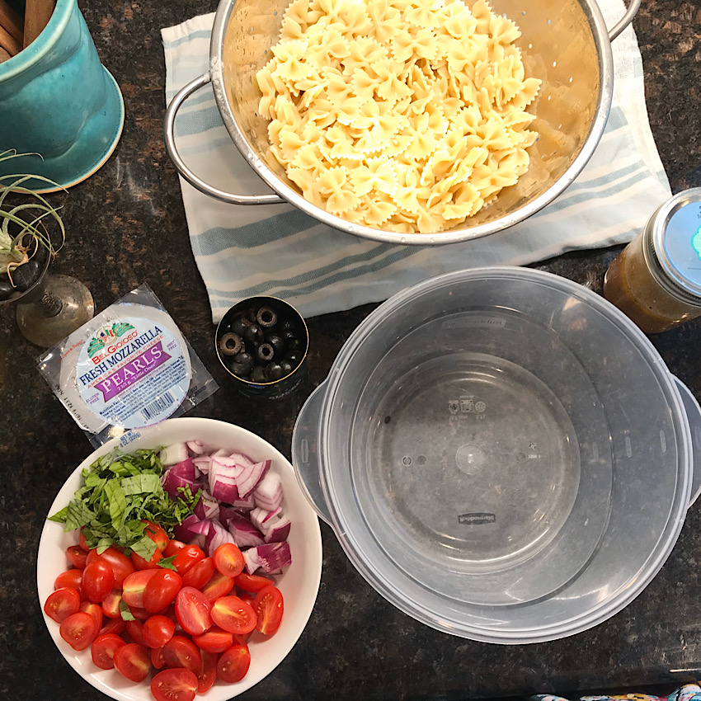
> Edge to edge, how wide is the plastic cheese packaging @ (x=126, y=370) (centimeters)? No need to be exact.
11 cm.
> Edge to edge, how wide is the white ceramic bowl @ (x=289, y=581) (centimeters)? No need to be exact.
20 cm.
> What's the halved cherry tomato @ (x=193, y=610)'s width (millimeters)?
25 mm.
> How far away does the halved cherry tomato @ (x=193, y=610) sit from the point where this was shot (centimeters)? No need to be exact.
63 cm.
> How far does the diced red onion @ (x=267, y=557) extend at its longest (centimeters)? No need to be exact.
3 cm.
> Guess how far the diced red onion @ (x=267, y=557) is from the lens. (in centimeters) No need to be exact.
66 cm.
